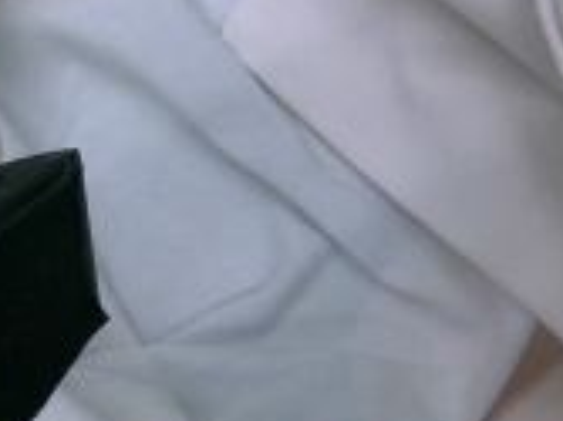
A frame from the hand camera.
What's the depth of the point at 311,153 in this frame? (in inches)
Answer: Roughly 8.9 inches.
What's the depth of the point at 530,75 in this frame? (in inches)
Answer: Roughly 8.3 inches.
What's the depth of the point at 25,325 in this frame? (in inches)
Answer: Roughly 3.2 inches.
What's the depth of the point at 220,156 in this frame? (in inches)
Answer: Roughly 9.2 inches.
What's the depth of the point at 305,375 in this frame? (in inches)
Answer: Roughly 7.6 inches.
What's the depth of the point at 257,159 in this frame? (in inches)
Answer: Roughly 9.1 inches.
